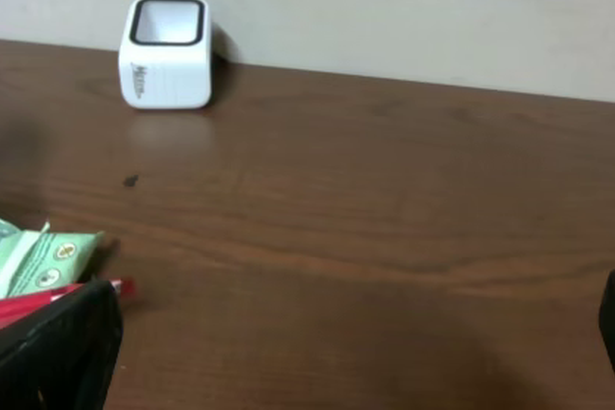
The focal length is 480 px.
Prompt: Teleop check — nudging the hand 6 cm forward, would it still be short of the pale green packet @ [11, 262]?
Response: yes

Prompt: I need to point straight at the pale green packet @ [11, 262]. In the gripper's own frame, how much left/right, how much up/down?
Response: The gripper should go 19.6 cm to the left and 10.4 cm down.

